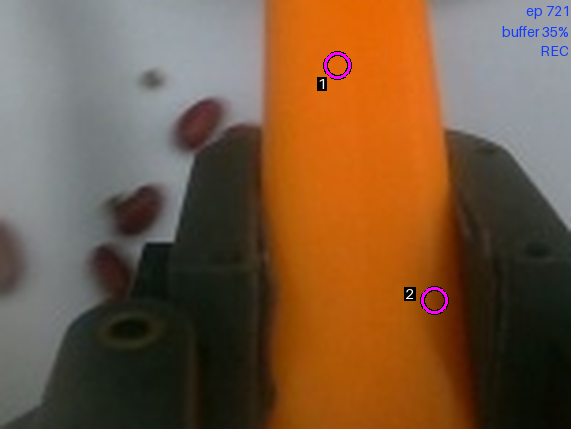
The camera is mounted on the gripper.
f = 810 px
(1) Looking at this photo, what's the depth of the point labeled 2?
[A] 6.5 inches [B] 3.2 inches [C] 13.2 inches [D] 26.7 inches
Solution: [B]
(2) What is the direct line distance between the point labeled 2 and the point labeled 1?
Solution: 1.0 inches
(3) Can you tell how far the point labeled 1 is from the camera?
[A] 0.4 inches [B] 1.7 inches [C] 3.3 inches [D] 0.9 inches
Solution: [C]
